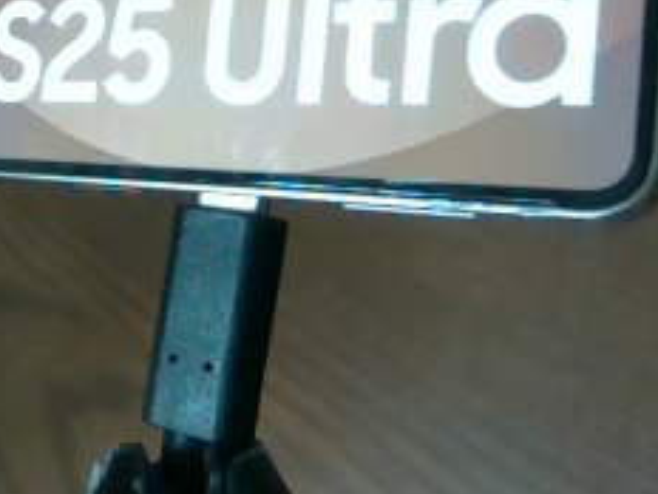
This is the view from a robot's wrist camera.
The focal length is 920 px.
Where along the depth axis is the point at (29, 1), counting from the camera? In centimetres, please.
I'd estimate 10.2 centimetres.
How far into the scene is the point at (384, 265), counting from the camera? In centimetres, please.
I'd estimate 31.4 centimetres.
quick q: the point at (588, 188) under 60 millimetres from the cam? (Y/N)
N
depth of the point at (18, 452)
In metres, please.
Roughly 0.353 metres.
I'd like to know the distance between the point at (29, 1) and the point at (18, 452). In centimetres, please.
Estimated: 28.7 centimetres.
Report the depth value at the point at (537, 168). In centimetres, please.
I'd say 8.5 centimetres.
